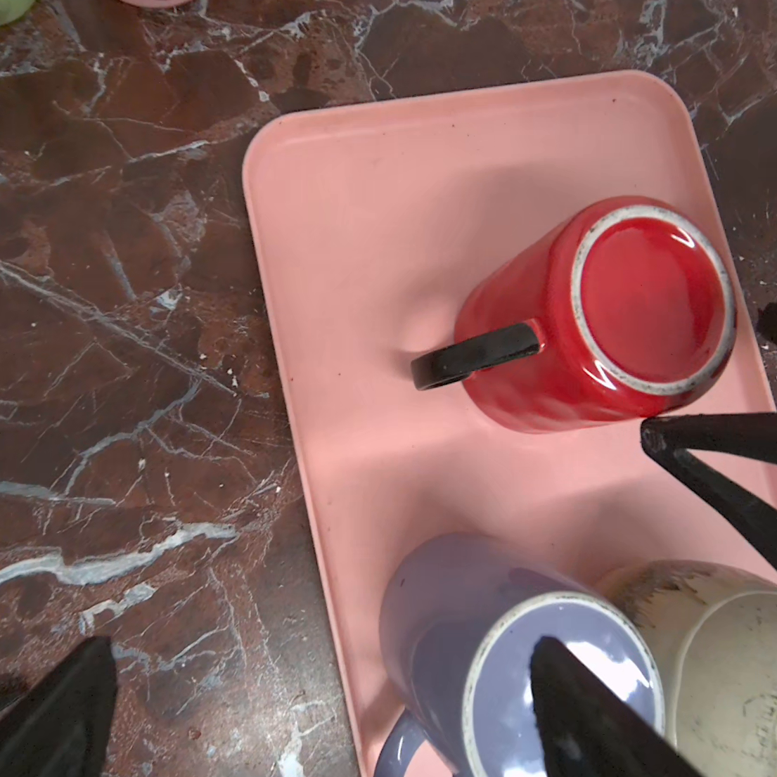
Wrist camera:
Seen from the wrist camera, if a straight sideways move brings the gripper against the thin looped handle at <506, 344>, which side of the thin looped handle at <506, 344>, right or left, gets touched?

left

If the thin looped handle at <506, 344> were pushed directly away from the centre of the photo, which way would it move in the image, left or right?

right

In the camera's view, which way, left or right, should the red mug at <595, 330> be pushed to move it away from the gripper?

right

